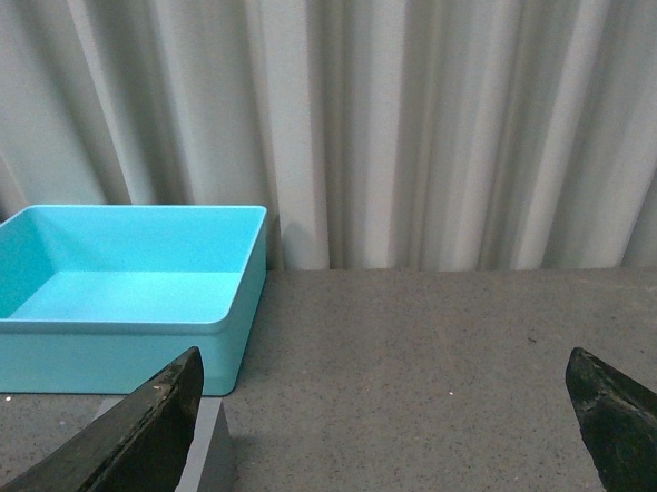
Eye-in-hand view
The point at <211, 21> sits 20.0 inches from the camera.
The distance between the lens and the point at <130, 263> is 24.8 inches.
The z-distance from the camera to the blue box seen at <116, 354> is 15.9 inches.
